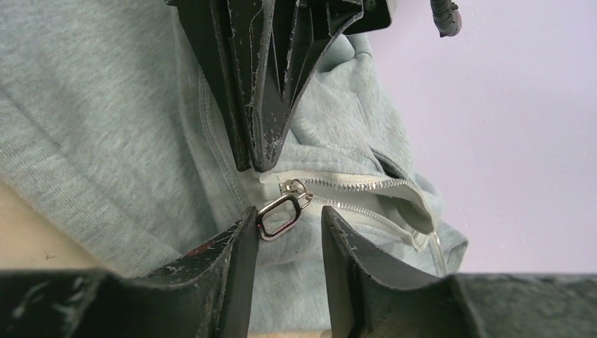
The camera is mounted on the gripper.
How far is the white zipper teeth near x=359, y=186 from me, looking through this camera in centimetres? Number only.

17.7

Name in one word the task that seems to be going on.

Zipping

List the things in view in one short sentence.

There is a grey fabric item with a zipper and metal pull, a black gripper above it, and two dark gripper fingers at the bottom.

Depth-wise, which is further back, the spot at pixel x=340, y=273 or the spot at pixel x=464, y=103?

spot at pixel x=464, y=103

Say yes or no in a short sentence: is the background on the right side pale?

Yes, the background on the right is pale.

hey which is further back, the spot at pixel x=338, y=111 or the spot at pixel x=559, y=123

spot at pixel x=559, y=123

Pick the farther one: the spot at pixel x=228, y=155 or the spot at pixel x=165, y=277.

spot at pixel x=228, y=155

